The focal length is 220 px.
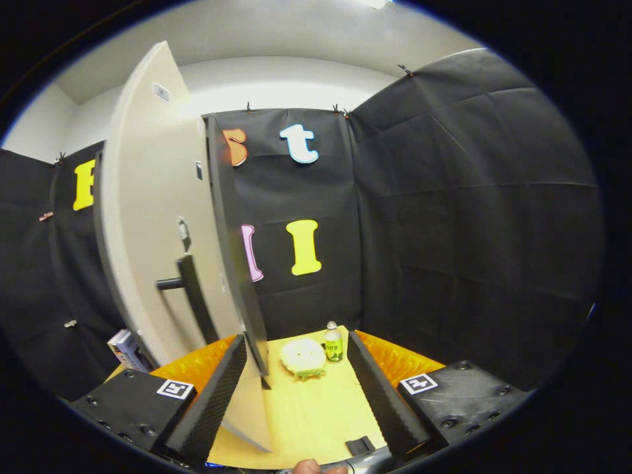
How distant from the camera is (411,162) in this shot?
815mm

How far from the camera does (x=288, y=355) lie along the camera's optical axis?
0.612 m

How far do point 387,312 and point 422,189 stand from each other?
0.730 metres

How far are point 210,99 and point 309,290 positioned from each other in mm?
1337

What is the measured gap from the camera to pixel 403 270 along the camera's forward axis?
3.121 ft

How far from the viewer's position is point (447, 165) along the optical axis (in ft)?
2.171

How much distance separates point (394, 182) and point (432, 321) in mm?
744

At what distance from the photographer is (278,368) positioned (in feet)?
2.056

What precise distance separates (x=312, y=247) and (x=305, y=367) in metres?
0.644

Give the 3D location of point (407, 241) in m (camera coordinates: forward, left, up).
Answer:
(0.914, -0.415, -0.022)

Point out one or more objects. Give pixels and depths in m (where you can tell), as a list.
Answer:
- dark bar handle [191,297]
- small green-labelled bottle [334,343]: 0.631 m
- shoe cabinet door [158,217]
- book [128,349]: 0.426 m

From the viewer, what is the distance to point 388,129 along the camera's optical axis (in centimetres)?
87.0

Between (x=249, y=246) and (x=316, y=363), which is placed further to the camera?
(x=249, y=246)

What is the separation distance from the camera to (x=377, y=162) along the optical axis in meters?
0.992

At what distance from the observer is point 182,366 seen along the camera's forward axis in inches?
3.22

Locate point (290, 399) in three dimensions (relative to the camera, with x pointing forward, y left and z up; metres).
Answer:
(0.465, 0.061, -0.560)

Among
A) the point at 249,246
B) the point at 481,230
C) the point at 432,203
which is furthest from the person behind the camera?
the point at 249,246

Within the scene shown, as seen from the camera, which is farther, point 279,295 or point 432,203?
point 279,295
